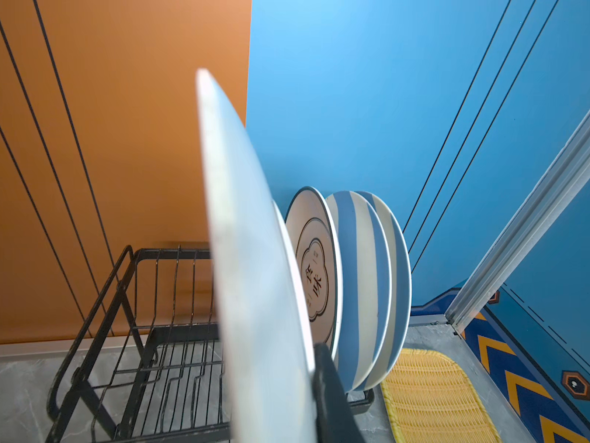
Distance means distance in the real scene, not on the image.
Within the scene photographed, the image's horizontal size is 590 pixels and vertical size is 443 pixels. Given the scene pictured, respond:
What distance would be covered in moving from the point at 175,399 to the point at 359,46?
0.362m

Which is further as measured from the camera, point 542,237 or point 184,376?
point 542,237

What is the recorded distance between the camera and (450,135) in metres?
0.397

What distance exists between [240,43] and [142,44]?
4.15 inches

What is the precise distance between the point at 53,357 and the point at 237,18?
59.2 cm

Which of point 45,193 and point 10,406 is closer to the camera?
point 45,193

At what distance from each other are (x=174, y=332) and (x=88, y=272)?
17.2 centimetres

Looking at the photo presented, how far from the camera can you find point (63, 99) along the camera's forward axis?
28.9 cm

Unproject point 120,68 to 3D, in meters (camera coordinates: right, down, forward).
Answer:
(-0.195, -0.160, 0.282)

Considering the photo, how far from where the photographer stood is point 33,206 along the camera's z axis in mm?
351

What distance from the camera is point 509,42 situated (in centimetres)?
33.2

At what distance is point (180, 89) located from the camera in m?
0.302

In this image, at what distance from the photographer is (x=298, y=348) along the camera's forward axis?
0.084 m

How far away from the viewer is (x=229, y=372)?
5.9cm

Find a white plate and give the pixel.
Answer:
(250,249)

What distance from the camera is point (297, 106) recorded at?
0.334m

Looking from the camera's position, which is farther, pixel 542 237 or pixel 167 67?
pixel 542 237

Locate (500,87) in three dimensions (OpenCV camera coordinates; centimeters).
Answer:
(31.4, -19.1, 36.5)
